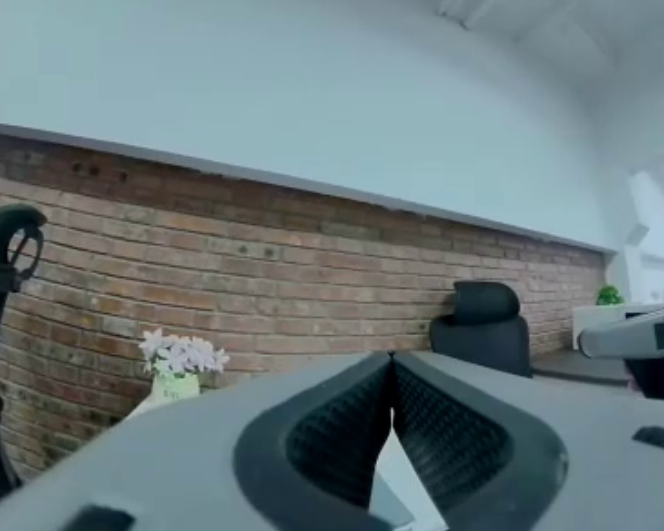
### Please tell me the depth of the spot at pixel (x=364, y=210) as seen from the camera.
41.5 in

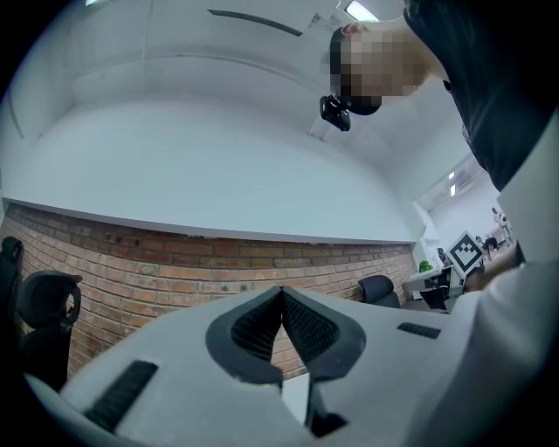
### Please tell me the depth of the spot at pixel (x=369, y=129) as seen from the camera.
65.9 in

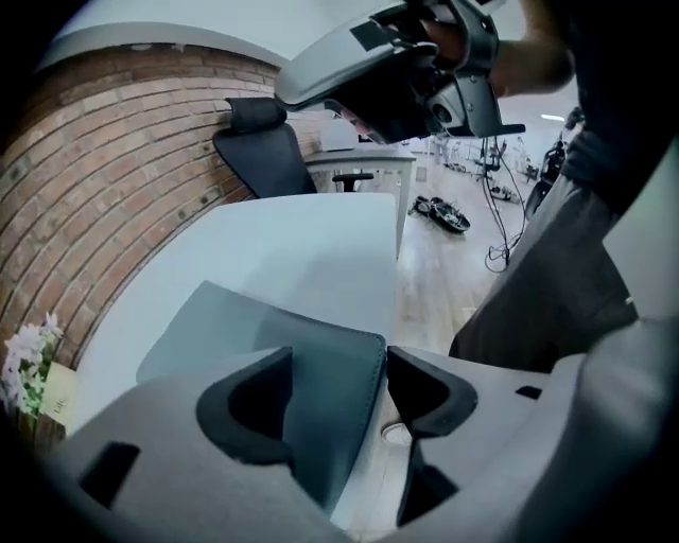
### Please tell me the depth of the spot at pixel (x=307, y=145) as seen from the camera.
44.7 in

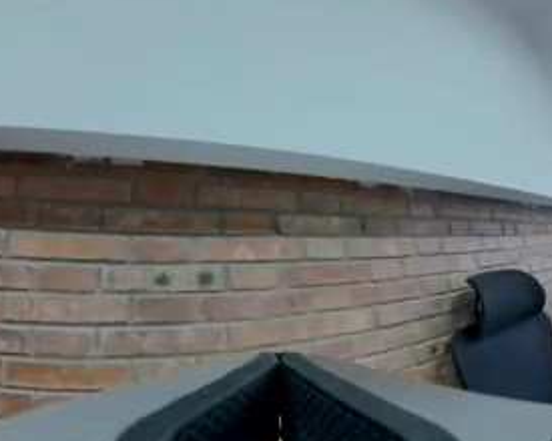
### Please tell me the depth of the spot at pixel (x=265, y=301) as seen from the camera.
24.7 in

